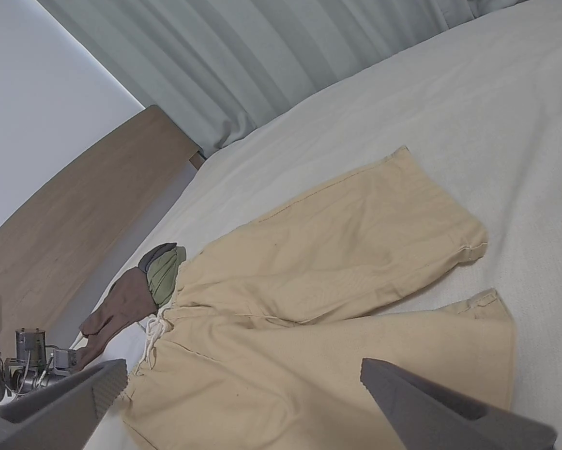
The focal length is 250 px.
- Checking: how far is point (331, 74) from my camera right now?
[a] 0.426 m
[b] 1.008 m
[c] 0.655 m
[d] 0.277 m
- [b]
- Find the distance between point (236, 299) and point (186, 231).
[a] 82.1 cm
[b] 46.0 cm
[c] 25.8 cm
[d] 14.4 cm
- [b]
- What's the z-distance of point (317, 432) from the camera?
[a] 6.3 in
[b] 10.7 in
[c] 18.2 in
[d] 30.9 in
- [a]
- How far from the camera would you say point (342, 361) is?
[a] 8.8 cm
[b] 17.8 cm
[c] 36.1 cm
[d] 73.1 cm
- [b]
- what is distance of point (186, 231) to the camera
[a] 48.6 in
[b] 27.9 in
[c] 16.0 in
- [b]
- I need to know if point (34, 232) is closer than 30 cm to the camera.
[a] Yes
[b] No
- [b]
